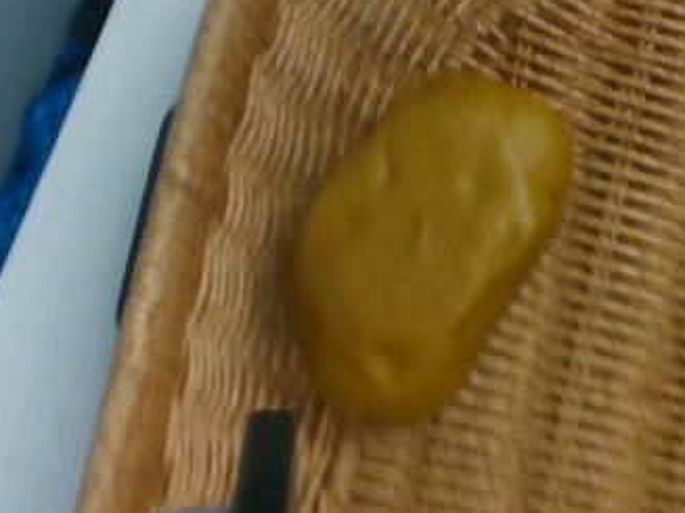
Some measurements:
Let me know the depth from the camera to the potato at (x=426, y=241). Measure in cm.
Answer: Roughly 30.5 centimetres from the viewpoint.
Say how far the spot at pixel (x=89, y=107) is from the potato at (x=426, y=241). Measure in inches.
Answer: 5.6 inches
